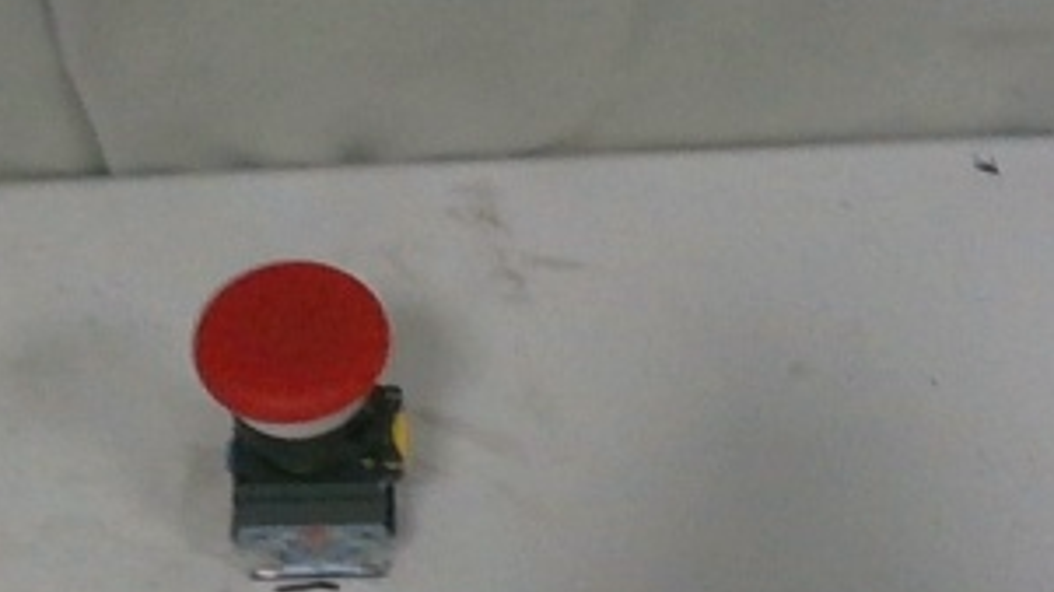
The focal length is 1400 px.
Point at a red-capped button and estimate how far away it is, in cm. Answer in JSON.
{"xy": [295, 341], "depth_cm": 27.1}
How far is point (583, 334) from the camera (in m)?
0.36
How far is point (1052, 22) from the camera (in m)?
0.35
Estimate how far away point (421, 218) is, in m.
0.39
